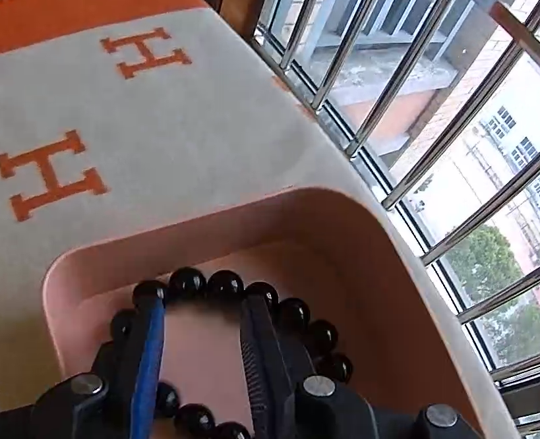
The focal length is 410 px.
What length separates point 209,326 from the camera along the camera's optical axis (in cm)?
16.2

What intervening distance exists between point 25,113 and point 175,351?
15.2 cm

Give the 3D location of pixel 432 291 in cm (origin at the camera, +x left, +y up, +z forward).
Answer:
(-9.1, -3.9, 20.9)

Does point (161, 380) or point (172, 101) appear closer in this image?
point (161, 380)

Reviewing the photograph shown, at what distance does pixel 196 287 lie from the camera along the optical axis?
0.530 ft

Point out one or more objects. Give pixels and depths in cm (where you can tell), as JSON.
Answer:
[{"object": "barred window", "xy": [528, 57]}, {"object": "pink tray", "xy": [370, 262], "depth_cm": 16.7}, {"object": "black bead bracelet", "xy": [225, 288]}]

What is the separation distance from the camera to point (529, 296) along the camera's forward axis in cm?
49.8

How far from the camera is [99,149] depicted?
192 mm

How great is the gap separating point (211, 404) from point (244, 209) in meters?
0.078

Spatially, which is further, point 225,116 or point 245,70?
point 245,70

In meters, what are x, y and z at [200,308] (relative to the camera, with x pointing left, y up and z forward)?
(0.028, -0.037, 0.165)

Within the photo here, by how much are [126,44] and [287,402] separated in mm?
239

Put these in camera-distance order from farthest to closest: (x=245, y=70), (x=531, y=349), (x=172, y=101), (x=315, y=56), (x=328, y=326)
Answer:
(x=315, y=56)
(x=531, y=349)
(x=245, y=70)
(x=172, y=101)
(x=328, y=326)

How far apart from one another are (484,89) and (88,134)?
0.479 meters

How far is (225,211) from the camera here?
143 mm

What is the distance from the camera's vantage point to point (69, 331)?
0.140m

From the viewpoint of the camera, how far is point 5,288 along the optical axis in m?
0.144

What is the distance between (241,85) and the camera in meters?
0.244
